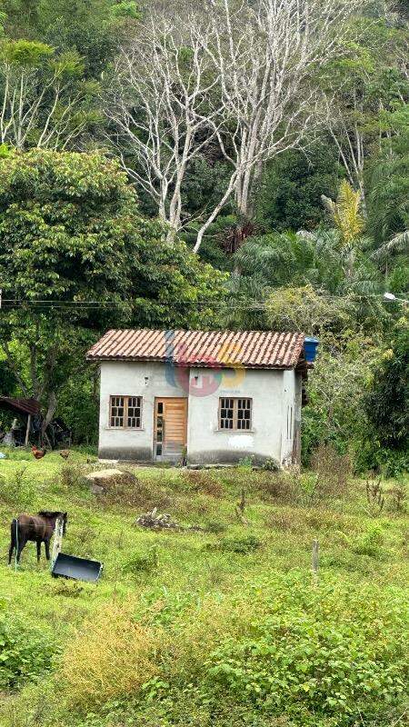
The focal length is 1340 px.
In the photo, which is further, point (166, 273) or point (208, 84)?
point (208, 84)

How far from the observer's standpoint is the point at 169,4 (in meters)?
66.8

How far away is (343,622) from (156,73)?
47.0m

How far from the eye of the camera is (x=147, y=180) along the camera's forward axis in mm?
61125

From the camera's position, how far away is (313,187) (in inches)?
2350

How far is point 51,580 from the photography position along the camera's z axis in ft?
62.2

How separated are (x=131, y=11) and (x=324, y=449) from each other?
41045 mm

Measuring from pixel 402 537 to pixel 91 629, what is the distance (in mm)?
12768

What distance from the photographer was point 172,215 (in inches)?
2159

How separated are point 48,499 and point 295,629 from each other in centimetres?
1400

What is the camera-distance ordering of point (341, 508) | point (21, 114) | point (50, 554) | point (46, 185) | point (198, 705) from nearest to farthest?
point (198, 705)
point (50, 554)
point (341, 508)
point (46, 185)
point (21, 114)

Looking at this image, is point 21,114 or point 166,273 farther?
point 21,114

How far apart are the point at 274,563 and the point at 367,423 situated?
14473mm

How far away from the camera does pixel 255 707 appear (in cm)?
1245

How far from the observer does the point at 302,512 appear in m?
27.3

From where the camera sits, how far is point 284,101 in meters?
56.1

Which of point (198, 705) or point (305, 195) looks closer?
point (198, 705)

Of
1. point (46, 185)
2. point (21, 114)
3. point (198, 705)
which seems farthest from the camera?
point (21, 114)

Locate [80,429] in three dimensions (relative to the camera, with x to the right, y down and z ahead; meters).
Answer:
(-3.90, 2.07, 42.22)

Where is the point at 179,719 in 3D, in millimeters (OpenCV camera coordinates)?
(-229, 3267, 12320)

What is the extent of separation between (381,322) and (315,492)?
14.3 m

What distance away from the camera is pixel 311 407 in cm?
4100

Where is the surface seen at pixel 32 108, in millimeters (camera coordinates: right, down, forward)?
(-7391, -10941, 57594)
